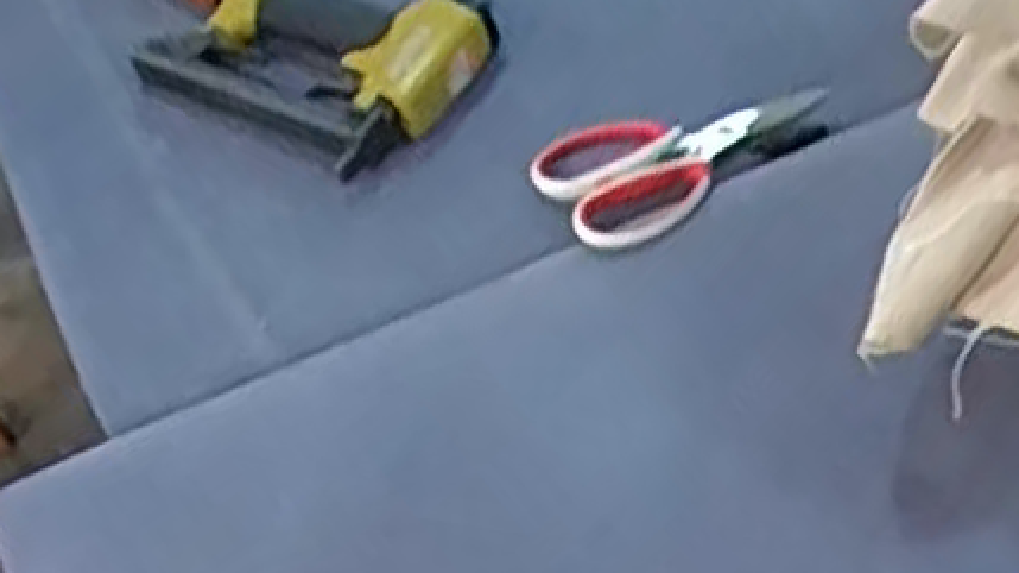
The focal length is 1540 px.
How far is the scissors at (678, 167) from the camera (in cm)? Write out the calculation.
Edge pixels: (533, 160), (813, 113)
Actual span across the line of sight ~ 16.7 cm
Apparent span = sqrt((813 - 533)**2 + (160 - 113)**2) = 284 px
Distance = focal length * actual span / apparent span = 1540 * 16.7 / 284 = 90.6 cm
